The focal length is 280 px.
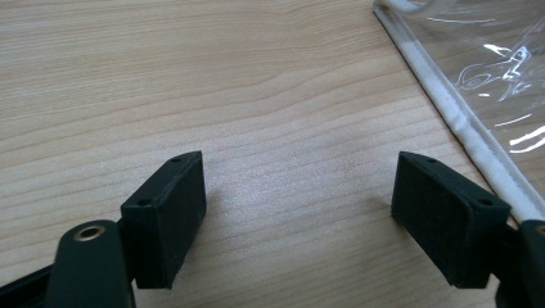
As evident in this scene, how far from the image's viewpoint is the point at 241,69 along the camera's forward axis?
17.2 cm

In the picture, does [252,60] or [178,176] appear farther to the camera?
[252,60]

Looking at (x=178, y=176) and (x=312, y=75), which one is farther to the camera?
(x=312, y=75)

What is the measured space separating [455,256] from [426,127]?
10.8 centimetres

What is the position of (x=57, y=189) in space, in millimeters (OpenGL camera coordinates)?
(-97, -16, -124)

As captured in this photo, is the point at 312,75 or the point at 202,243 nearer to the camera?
the point at 202,243

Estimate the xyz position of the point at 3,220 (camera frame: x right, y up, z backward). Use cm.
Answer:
(-11.3, -2.8, -11.7)

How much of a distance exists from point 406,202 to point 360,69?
11.0 cm

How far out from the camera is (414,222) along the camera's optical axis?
0.308 ft

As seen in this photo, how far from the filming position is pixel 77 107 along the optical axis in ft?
0.48

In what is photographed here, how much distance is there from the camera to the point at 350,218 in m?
0.13

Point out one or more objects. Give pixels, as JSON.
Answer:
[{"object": "bag", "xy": [489, 71]}]

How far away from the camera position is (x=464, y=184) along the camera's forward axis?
3.19 inches

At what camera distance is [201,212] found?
0.10 metres

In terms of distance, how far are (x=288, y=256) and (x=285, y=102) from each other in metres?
0.09

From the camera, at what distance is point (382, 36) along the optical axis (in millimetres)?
199

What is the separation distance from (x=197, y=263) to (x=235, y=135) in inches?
2.59

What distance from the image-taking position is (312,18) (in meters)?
0.20
